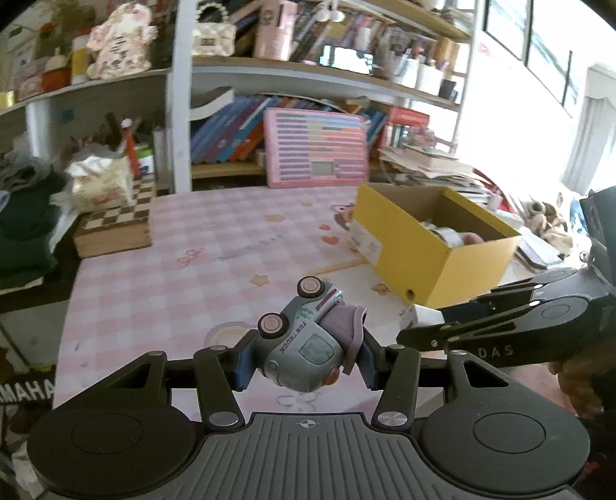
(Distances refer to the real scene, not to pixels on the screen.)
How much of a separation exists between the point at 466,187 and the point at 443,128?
35.8 cm

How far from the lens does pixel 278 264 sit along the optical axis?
0.448 meters

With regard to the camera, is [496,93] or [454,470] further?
[496,93]

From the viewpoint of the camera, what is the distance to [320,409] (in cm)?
26.1

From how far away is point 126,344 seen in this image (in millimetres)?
281

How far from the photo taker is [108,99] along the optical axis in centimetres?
60.4

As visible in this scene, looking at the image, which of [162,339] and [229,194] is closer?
[162,339]

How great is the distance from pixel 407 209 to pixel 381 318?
274 millimetres

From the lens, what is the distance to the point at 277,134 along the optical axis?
680 millimetres

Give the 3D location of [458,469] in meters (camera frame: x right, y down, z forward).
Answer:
(0.029, 0.040, 0.040)

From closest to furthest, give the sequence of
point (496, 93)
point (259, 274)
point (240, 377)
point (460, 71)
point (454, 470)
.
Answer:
1. point (454, 470)
2. point (240, 377)
3. point (259, 274)
4. point (460, 71)
5. point (496, 93)

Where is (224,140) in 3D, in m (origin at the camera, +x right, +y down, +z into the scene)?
(-0.225, -0.332, 0.688)

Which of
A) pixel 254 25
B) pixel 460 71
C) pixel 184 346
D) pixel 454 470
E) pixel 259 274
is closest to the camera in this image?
pixel 454 470

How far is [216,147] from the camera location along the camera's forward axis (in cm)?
68.9

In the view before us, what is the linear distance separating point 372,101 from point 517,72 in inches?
52.90

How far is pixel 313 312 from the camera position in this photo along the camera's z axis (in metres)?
0.130

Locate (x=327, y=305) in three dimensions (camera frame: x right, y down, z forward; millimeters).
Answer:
(9, 18, 134)

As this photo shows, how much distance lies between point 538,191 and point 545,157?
62.4 centimetres

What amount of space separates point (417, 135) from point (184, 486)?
44.23 inches

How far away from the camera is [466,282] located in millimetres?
392

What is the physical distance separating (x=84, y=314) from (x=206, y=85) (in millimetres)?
744

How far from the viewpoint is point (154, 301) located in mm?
345

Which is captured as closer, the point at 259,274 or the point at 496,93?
the point at 259,274
